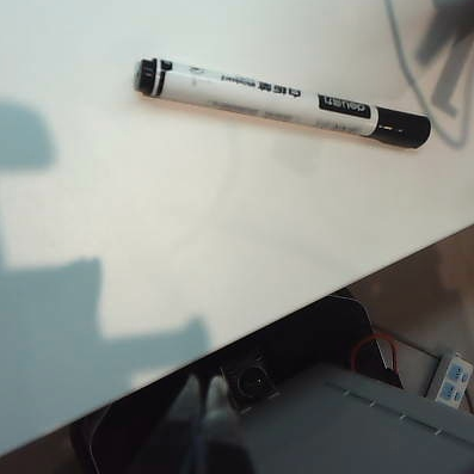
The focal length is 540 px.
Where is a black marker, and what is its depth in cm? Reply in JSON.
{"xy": [159, 79], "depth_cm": 22.4}
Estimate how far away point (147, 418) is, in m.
0.891
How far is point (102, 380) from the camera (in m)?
0.226
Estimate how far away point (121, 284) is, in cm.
22.9
